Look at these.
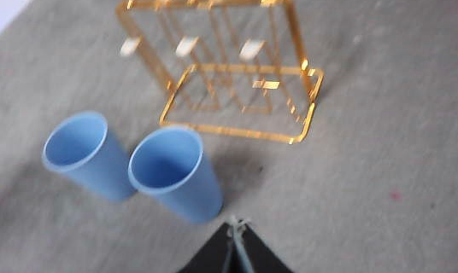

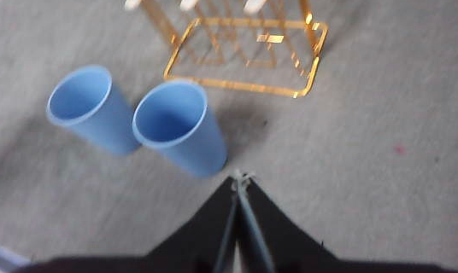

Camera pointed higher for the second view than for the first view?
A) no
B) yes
A) no
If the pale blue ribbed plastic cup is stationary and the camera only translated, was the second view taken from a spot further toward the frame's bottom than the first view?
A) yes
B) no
A) yes
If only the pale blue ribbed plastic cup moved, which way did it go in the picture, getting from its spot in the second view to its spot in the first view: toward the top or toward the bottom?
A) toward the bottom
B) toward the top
A) toward the bottom
